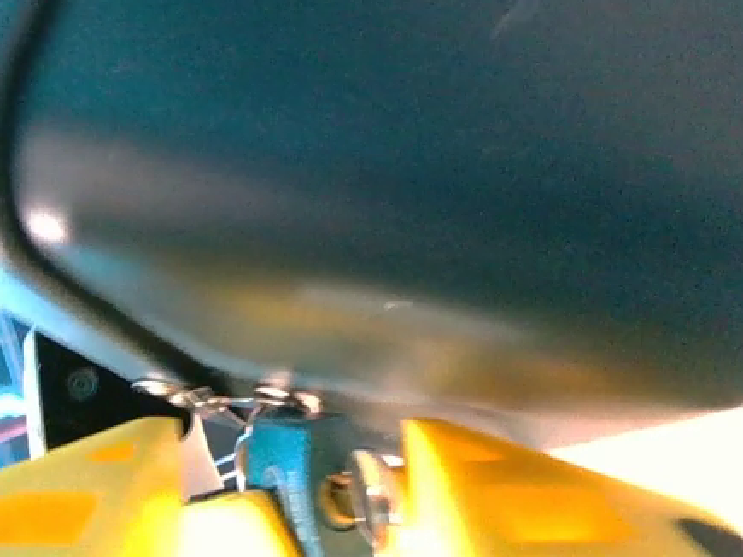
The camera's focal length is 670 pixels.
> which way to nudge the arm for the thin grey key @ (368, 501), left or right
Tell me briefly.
Easy: right.
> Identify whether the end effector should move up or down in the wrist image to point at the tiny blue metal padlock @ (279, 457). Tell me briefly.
Go down to aim at the tiny blue metal padlock @ (279, 457).
